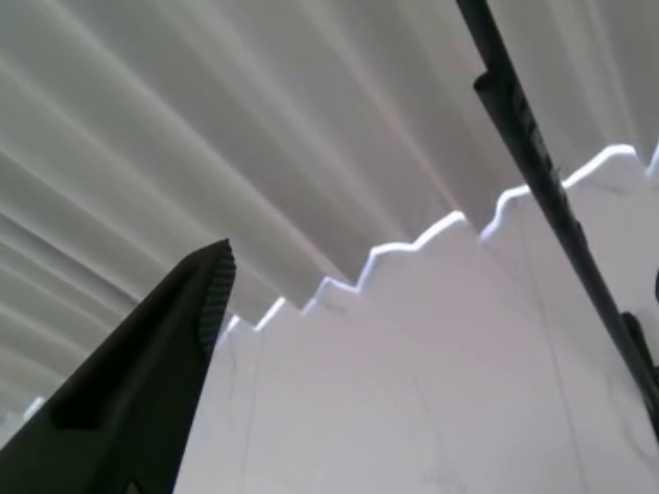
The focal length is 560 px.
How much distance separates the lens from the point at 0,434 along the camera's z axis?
2.023 metres

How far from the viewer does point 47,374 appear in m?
1.809

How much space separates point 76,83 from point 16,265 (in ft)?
1.807

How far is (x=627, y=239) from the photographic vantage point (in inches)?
44.29

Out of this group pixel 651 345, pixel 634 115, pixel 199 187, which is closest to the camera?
pixel 651 345

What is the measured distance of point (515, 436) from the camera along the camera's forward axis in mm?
1019

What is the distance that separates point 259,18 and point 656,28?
779mm

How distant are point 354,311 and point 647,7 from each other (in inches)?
38.01

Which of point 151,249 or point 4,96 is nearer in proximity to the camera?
point 4,96

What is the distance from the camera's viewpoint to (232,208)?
1.426 metres

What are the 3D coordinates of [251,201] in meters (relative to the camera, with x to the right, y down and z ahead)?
(-0.185, -0.109, 1.408)

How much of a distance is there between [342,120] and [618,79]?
1.949 feet

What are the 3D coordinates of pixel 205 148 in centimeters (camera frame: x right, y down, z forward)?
(-27.0, -21.8, 129.4)

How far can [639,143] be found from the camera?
1188 millimetres

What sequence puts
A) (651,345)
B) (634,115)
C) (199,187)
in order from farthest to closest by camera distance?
(199,187)
(634,115)
(651,345)

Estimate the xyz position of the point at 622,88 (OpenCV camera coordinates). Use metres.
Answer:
(0.617, -0.336, 1.115)

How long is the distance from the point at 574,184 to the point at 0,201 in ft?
4.390

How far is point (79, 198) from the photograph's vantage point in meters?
1.387

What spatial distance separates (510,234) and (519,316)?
243 mm

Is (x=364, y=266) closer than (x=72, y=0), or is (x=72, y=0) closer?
(x=72, y=0)

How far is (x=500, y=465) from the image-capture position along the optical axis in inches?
39.52

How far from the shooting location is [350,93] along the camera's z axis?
3.928 ft

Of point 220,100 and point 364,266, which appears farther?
point 364,266
